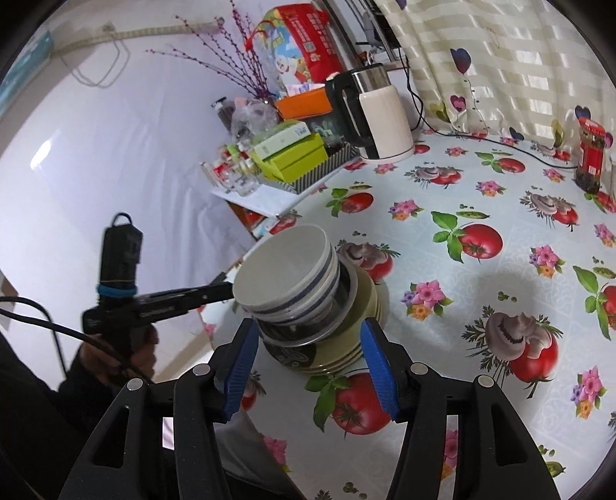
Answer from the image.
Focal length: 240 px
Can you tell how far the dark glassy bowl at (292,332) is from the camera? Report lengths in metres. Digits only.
0.224
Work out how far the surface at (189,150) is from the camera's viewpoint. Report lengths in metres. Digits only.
0.954
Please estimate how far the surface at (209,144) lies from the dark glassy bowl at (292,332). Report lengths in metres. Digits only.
1.109
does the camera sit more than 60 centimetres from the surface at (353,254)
nope
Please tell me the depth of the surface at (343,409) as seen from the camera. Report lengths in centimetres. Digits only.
20.5
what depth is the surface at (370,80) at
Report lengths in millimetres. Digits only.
387
